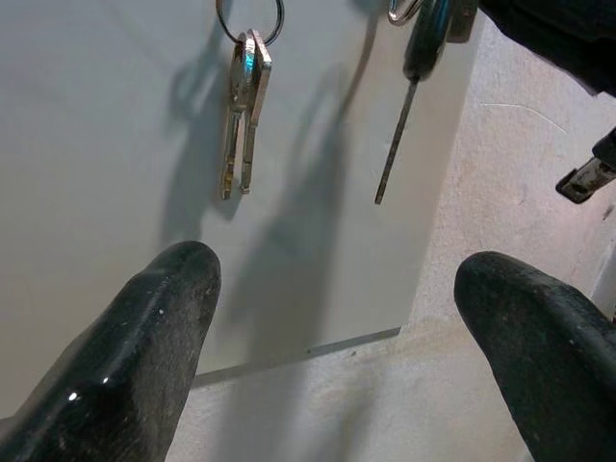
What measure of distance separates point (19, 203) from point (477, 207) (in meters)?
0.228

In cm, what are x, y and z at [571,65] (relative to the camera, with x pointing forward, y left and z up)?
(11.3, -7.5, 4.7)

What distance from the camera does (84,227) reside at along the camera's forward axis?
0.423 ft

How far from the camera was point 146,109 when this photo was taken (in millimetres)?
127

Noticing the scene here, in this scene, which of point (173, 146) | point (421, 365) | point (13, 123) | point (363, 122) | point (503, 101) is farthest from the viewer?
point (421, 365)

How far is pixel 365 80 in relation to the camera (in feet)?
0.548

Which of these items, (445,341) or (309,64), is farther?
(445,341)

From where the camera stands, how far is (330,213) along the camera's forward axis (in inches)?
7.21

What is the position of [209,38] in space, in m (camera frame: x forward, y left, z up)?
(0.130, 0.034, 0.064)

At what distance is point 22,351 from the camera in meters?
0.131

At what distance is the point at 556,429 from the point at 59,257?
142 millimetres

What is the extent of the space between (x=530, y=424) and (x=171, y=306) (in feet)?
0.234

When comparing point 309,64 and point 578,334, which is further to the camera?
point 309,64

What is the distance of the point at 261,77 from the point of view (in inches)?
4.80

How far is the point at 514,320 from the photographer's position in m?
0.079

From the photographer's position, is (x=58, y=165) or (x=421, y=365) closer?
(x=58, y=165)

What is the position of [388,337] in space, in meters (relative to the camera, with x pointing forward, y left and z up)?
(0.243, -0.047, -0.067)

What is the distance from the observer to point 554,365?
2.64 inches

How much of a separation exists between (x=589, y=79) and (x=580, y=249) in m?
0.256

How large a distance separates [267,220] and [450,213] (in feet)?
0.392

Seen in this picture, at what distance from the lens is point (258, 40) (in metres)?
0.124

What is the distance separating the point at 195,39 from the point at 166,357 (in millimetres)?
104

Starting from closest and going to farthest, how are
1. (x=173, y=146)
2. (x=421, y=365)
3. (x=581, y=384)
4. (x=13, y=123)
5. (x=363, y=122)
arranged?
(x=581, y=384), (x=13, y=123), (x=173, y=146), (x=363, y=122), (x=421, y=365)
